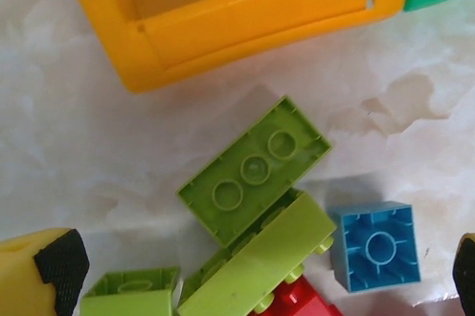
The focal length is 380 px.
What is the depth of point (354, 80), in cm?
18.7
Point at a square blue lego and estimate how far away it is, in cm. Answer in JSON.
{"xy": [377, 245], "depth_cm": 16.1}
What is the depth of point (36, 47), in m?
0.169
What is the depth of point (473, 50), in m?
0.198
